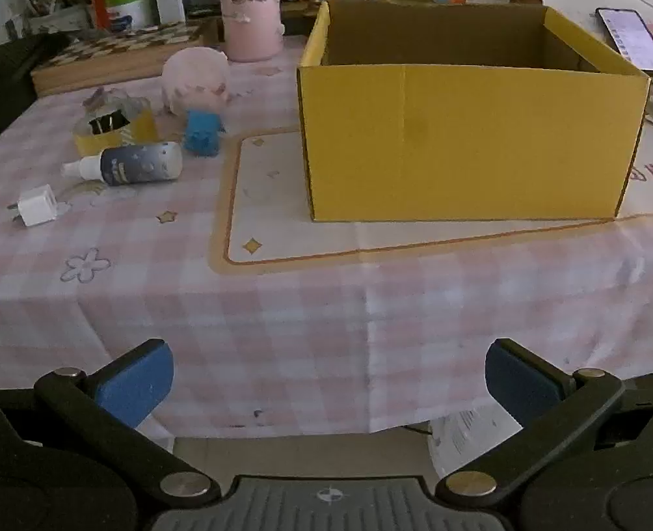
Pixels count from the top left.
**Question:** What is the depth value of pixel column 103, row 178? Measure in millimeters. A rough figure will do.
**Answer:** 399

**Question:** How far off is pixel column 445, row 349 from whoever took this picture? Measure in millimeters. A rough figure will do.
**Answer:** 345

**Question:** How much more distant than pixel column 385, row 222 is pixel column 539, row 9? Measure in millimeters. A rough figure will do.
**Answer:** 65

**Question:** Say the depth of pixel column 499, row 166. Measure in millimeters. A rough figure will do.
**Answer:** 307

**Question:** I'd like the distance from the camera to pixel column 487, row 198. Measure in millimeters. A rough figure will do.
**Answer:** 326

